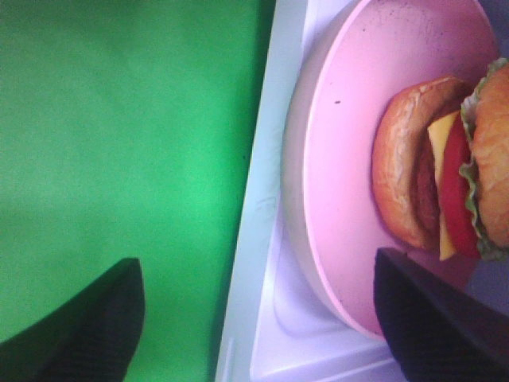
Does the burger fall inside the right half of the frame? -> yes
Which way should I slide the picture under the crop box to centre the bun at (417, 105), left or right? -> left
Suppose the picture were reflected as in a mirror. Where would the gripper sit relative to the bun, left or right? -> right
